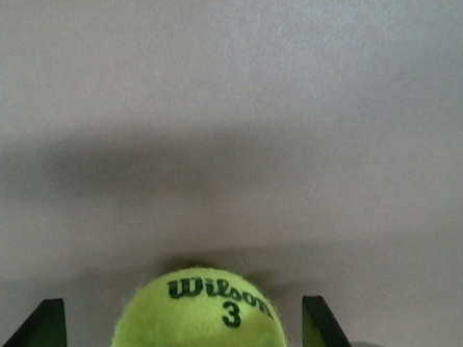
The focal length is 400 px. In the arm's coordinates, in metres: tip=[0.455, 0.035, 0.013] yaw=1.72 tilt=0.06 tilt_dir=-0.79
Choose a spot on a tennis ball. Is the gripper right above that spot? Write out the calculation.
Tennis ball: pixel (201, 343)
Spot straight below the gripper: (184, 304)
Error right in the picture: about 0.009 m
Error up in the picture: about 0.003 m
Picture right, in the arm's axes = (cos(yaw), sin(yaw)) = (cos(1.72), sin(1.72)) = (-0.149, 0.989)
Picture up, in the arm's axes = (-sin(yaw), cos(yaw)) = (-0.989, -0.149)
Move = error right * picture right + error up * picture up = 0.009 * (-0.149, 0.989) + 0.003 * (-0.989, -0.149) = (-0.004, 0.008) m
Goal = tip + move = (0.455, 0.035) + (-0.004, 0.008) = (0.451, 0.043) m
Distance to move = sqrt((-0.004)^2 + 0.008^2) = 0.009 m
Lined up (within 0.02 m)? 0.009 < 0.02, so yes
